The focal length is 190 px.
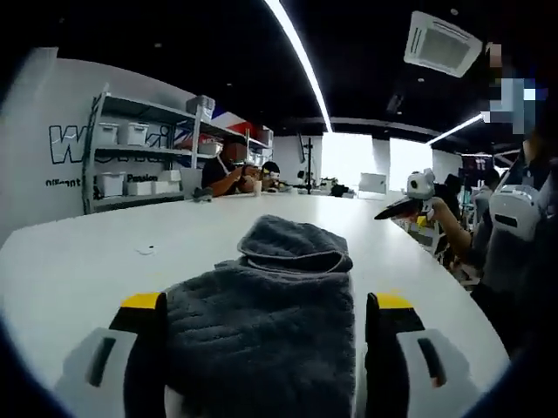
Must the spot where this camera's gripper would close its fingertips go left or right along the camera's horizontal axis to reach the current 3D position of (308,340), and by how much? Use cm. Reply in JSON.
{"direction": "right", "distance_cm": 2.8}

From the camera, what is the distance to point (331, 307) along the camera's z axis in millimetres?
143

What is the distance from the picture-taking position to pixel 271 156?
5517 mm

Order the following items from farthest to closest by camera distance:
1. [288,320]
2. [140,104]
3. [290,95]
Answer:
[290,95]
[140,104]
[288,320]

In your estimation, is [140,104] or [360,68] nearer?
[140,104]

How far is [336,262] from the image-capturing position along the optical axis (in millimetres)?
208

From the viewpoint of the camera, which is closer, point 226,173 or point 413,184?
point 413,184

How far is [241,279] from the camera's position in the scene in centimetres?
17.0

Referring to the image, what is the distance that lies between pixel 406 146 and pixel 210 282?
6854 mm

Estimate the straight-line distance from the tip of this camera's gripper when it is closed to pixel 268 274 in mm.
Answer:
69

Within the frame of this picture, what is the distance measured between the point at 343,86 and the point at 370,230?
12.753 ft

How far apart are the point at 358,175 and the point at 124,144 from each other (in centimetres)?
622.4

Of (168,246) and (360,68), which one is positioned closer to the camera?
(168,246)

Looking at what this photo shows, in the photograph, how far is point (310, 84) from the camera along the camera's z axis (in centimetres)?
255.8

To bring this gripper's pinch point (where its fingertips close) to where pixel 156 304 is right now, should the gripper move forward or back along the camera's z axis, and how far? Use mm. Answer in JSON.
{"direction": "back", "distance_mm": 43}

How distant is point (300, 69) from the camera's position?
2.50m

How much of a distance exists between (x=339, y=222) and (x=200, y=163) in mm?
3057

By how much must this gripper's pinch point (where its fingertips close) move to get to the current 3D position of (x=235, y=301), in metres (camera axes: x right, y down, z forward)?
(-0.031, 0.031, 0.024)

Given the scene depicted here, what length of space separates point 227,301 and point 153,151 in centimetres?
218.8

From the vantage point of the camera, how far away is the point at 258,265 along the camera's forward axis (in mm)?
243

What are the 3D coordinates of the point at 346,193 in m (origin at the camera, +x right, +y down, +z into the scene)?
(1.370, -0.316, 3.248)

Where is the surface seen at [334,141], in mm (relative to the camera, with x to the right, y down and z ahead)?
(2148, -2434, 5910)

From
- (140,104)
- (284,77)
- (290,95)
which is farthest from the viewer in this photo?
(290,95)

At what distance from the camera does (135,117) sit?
71.59 inches

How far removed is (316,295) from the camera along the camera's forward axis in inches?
6.18

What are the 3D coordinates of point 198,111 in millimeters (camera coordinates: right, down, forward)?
(-1091, -1439, 2244)

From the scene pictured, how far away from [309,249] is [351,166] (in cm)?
626.8
